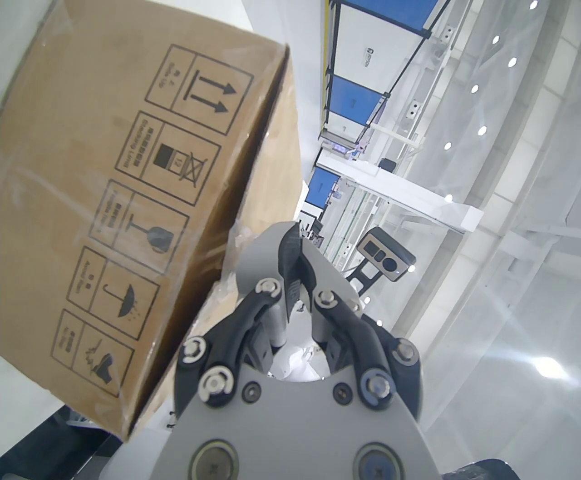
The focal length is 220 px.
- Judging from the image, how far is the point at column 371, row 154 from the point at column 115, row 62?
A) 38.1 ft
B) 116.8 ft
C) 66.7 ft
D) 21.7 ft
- D
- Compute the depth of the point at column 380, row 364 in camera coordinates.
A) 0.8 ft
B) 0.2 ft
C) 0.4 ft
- B
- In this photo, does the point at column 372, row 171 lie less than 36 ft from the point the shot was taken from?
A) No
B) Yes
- B
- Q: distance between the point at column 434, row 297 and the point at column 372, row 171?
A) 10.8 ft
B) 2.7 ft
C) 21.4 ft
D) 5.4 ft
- A
